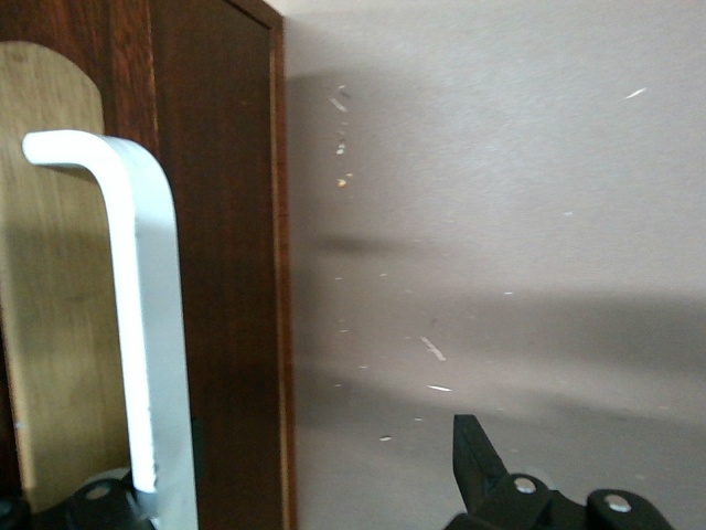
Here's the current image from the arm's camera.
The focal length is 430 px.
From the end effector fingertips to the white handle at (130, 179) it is 113 mm.
